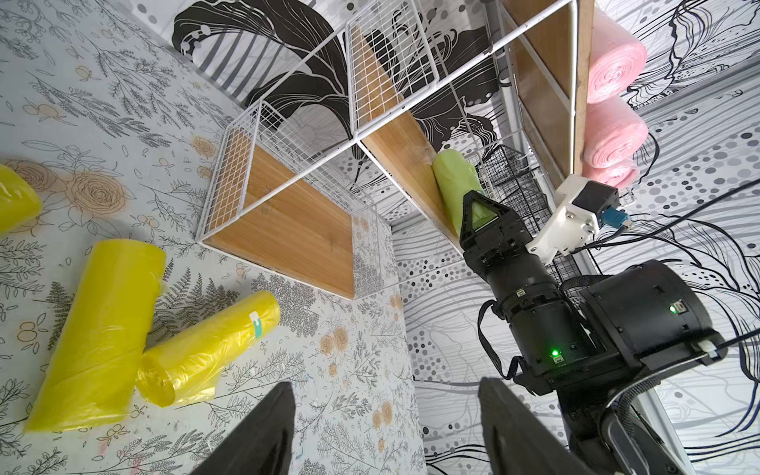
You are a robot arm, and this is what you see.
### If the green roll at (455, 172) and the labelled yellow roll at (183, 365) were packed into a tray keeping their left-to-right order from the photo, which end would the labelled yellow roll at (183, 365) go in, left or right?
left

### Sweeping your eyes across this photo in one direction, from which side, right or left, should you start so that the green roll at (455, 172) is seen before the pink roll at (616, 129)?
left

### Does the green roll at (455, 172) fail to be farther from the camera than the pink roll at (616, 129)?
no

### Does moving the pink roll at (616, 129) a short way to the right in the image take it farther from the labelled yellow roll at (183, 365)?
yes

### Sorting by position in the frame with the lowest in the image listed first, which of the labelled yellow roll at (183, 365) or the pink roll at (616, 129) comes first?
the labelled yellow roll

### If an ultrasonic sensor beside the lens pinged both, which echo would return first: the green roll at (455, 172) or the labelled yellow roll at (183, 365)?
the labelled yellow roll

